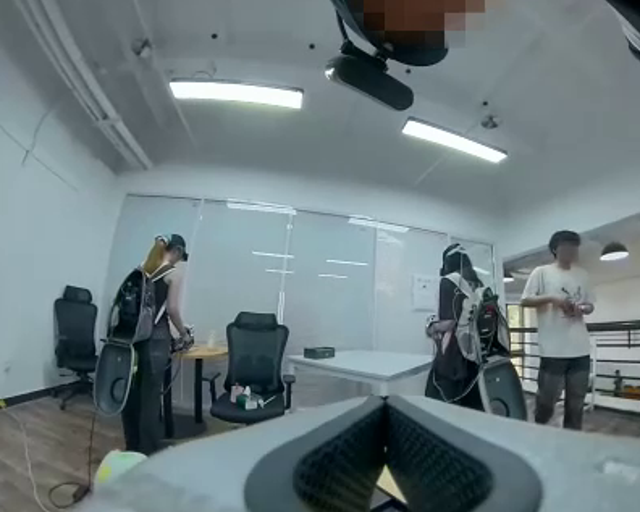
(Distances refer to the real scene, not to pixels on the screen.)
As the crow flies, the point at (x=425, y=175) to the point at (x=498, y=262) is 164 cm.
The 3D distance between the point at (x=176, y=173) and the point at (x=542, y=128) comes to 447 cm.
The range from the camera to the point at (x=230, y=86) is 170 cm.
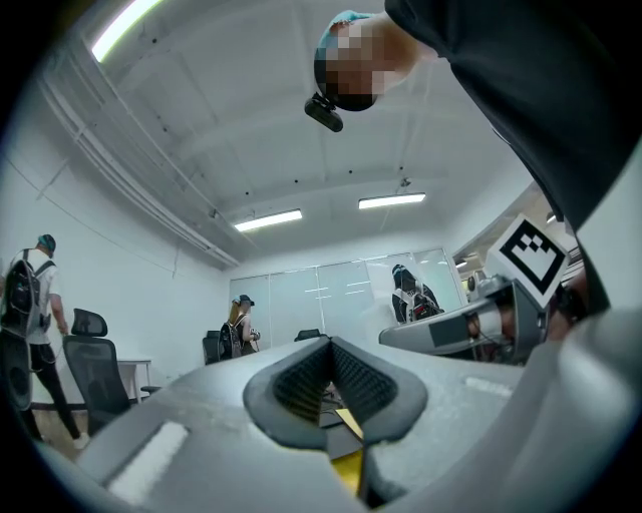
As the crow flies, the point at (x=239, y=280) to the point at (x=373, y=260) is 291 cm.
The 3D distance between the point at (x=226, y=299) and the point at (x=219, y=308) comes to 25 cm.
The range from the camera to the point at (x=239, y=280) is 308 cm.
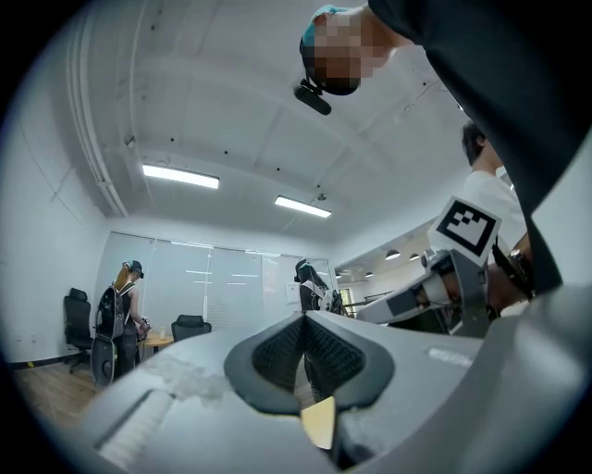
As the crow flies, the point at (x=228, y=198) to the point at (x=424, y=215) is 381 cm.
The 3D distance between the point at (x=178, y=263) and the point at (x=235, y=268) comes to 98 cm.
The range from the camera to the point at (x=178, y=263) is 188 cm.
